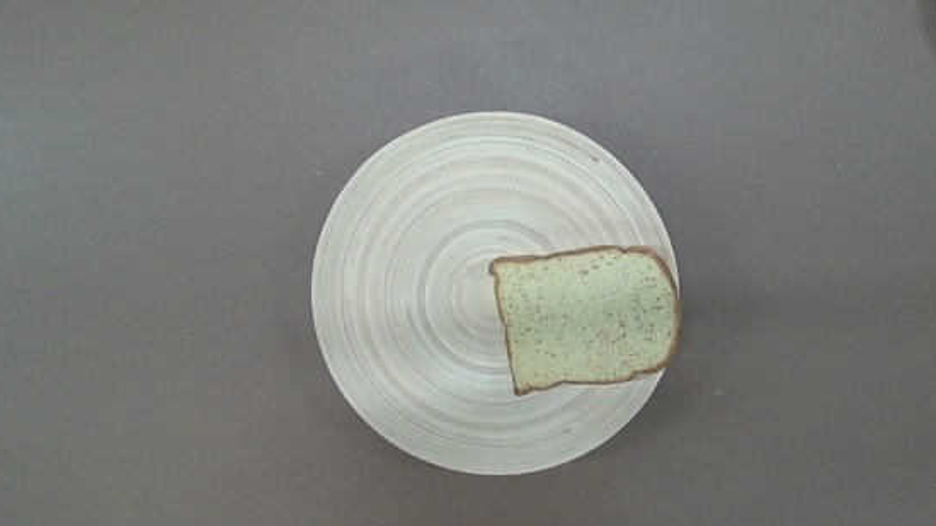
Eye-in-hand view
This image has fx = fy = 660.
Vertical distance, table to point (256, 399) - 0 mm
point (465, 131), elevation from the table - 31 mm
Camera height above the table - 558 mm
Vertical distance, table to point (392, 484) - 0 mm
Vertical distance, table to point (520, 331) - 28 mm
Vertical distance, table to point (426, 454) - 27 mm
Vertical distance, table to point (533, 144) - 30 mm
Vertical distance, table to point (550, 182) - 23 mm
